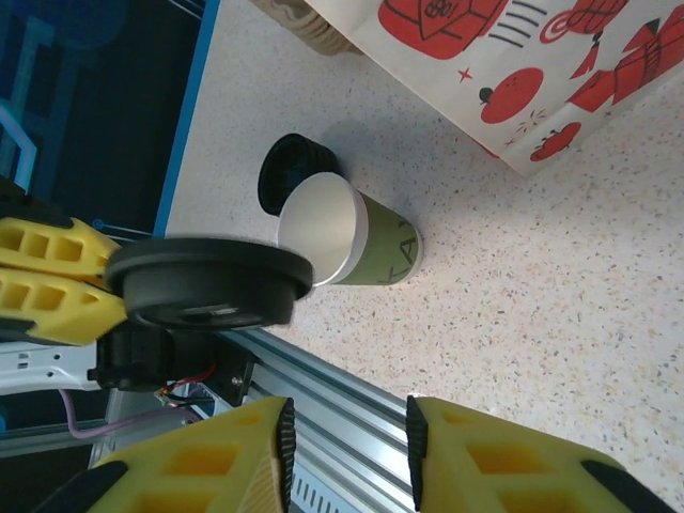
1. How far away does the surface at [345, 422] sit from the point where this was shot? A rough figure will do.
About 16 inches from the camera.
2. Find the distance between the surface at [154, 99] and the camera. A rough figure will do.
Approximately 31 inches.
3. Out of the surface at [575, 250] and the surface at [84, 292], which is closer in?
the surface at [84, 292]
